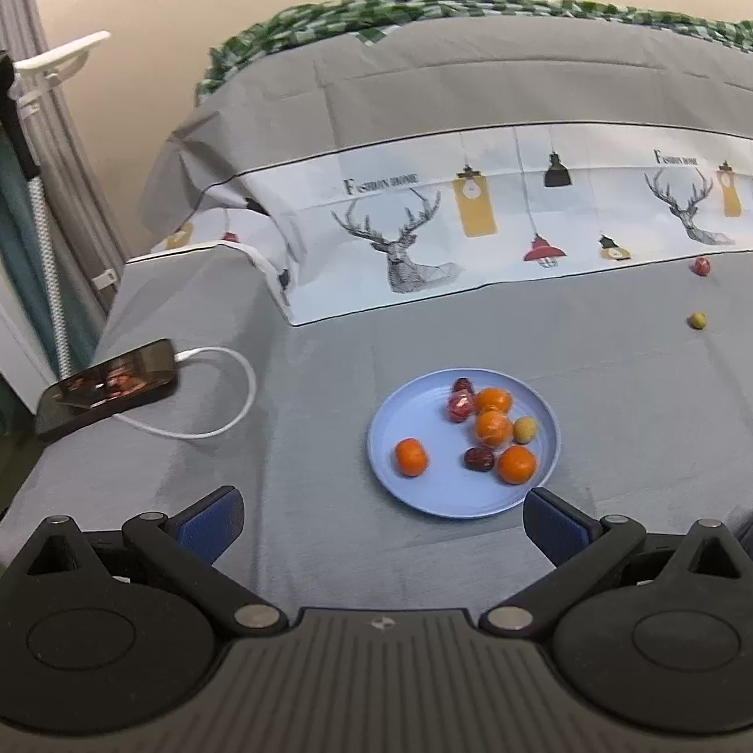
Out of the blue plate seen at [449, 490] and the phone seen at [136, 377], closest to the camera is the phone.
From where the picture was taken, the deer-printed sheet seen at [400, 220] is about 703 mm away.
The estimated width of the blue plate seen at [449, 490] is 198 mm.
